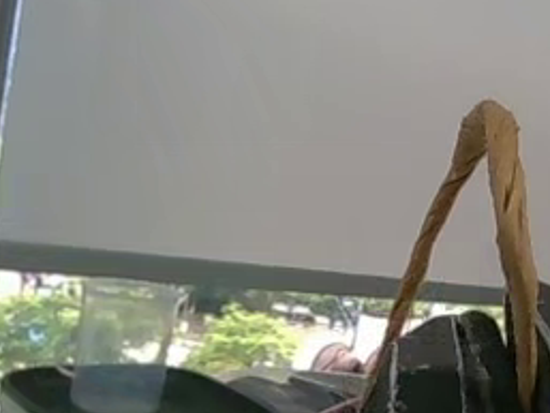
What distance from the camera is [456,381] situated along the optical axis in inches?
2.75

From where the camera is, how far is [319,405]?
2.245 ft

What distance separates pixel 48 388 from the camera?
64.0 cm

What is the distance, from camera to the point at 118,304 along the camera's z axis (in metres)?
0.637

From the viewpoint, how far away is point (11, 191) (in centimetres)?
86.8

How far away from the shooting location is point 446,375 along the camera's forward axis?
0.231 feet

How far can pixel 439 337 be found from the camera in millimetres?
78
